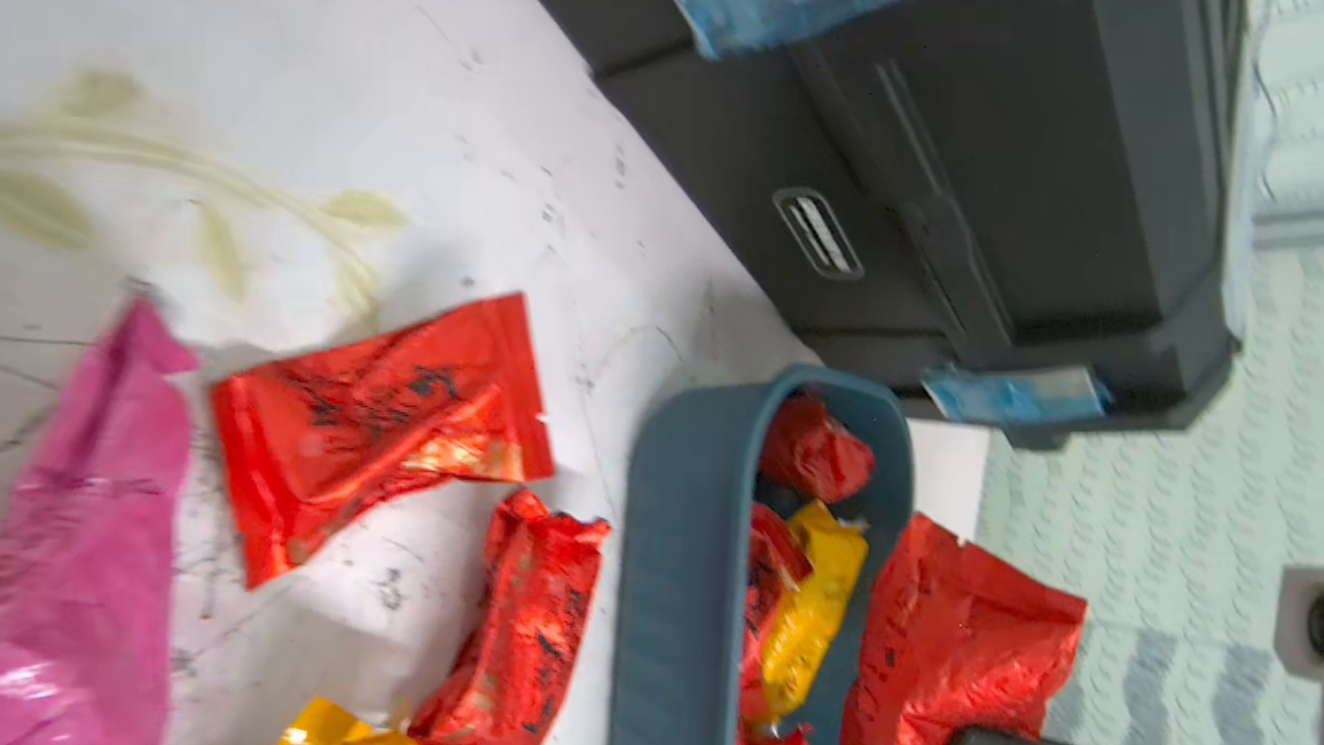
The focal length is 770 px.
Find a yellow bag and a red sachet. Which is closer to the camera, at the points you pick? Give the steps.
Yellow bag: pixel (837, 548), depth ≈ 37.3 cm
Red sachet: pixel (355, 424), depth ≈ 22.4 cm
Depths: 22.4 < 37.3
Closer to the camera: red sachet
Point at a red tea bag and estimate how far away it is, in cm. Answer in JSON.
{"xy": [477, 730], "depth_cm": 24.0}
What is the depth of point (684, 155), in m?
0.326
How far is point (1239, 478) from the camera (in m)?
0.634
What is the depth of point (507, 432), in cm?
23.3
